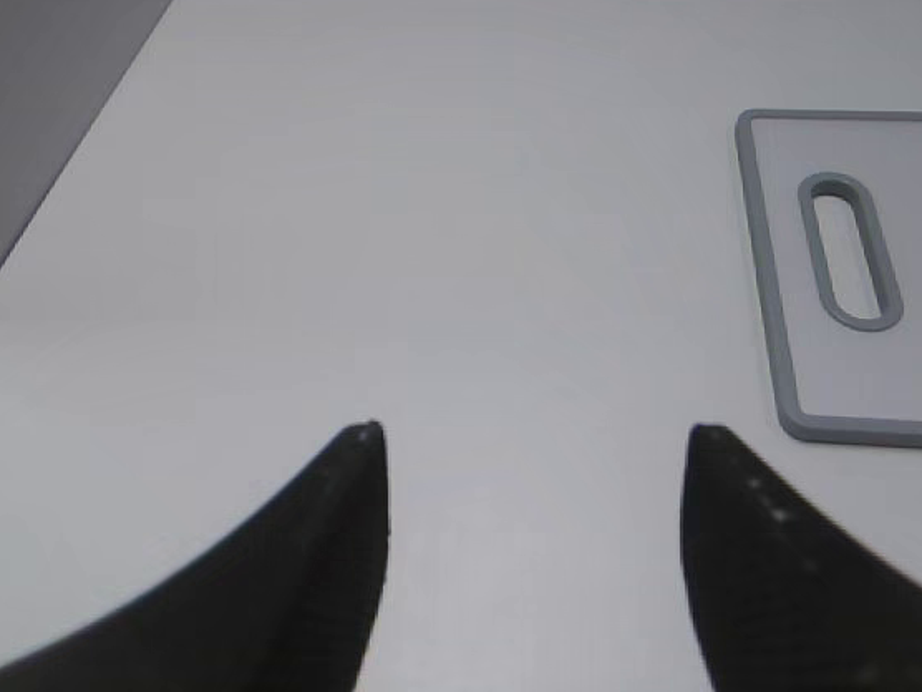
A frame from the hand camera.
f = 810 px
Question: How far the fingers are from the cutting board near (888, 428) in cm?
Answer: I estimate 28.9 centimeters.

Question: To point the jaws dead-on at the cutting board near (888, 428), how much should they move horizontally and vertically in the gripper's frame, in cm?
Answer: Move the gripper 15.9 centimeters to the right and 11.9 centimeters down.

